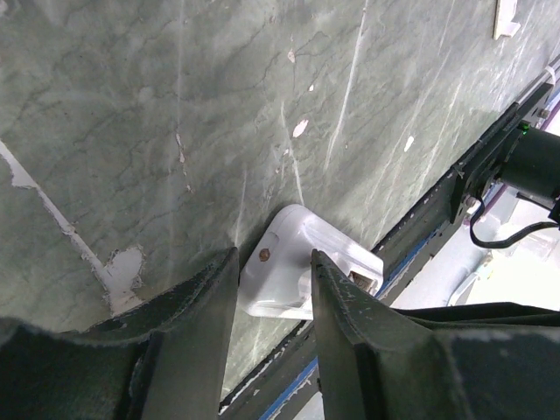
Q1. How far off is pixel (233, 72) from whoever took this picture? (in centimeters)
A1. around 11 centimeters

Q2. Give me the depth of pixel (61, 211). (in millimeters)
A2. around 94 millimeters

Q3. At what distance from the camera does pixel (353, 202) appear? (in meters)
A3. around 0.21 meters

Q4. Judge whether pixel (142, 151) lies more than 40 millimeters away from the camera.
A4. yes

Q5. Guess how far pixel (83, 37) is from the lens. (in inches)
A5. around 3 inches

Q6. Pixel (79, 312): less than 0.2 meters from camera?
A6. yes

